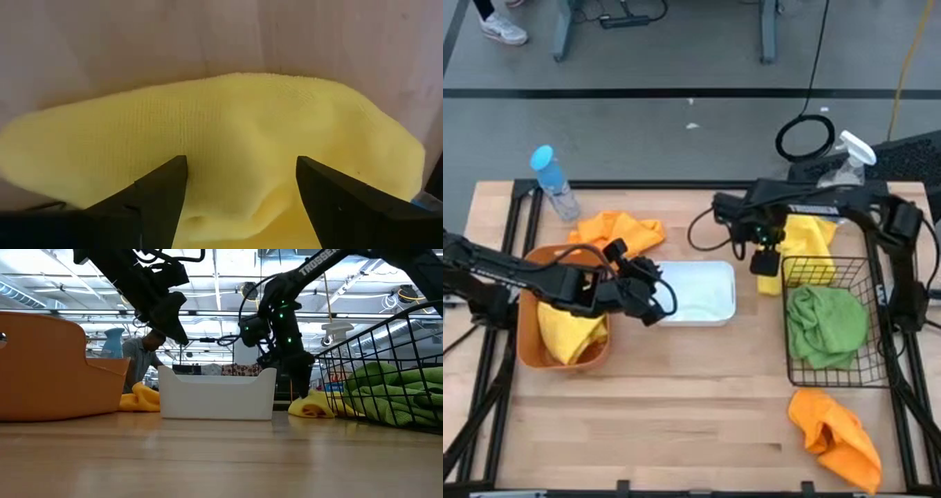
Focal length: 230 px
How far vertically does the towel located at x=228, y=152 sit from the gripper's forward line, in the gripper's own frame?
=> up: 2 mm
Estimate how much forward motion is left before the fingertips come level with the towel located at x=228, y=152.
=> 8 mm
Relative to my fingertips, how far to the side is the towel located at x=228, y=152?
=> left: 8 mm
